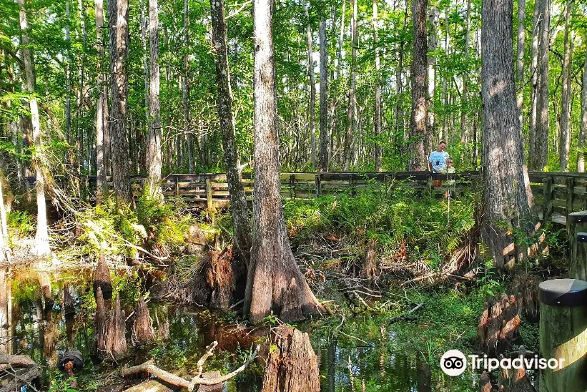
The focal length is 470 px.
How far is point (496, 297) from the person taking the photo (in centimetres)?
723

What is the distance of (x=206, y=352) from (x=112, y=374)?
1.45m

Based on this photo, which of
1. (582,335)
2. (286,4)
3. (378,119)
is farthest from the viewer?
(378,119)

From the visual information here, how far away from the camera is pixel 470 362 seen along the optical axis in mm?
7012

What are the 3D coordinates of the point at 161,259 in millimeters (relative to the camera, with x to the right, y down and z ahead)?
(-3938, 1876, 13930)

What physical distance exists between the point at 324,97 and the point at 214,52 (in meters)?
12.4

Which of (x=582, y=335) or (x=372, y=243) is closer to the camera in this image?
(x=582, y=335)

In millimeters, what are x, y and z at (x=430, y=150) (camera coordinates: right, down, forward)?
(4535, -1505, 15508)

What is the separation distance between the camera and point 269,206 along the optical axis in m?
9.37

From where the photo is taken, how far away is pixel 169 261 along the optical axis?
14.3 m

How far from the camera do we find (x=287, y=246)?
9.45m

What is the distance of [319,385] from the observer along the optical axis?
6285 millimetres

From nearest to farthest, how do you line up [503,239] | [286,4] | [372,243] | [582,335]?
1. [582,335]
2. [503,239]
3. [372,243]
4. [286,4]

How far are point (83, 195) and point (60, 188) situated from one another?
251 cm

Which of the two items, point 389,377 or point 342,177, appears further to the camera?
point 342,177

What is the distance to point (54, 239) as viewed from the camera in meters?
16.0

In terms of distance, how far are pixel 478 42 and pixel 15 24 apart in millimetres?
26955

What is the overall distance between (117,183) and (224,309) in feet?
24.1

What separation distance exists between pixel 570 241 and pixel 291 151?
25800 mm

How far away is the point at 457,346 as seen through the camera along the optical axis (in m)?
7.44

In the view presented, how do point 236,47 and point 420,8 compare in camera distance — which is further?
point 236,47

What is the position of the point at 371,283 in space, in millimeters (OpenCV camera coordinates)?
(1823, 2052, 10930)

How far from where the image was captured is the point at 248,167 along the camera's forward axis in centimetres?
2645
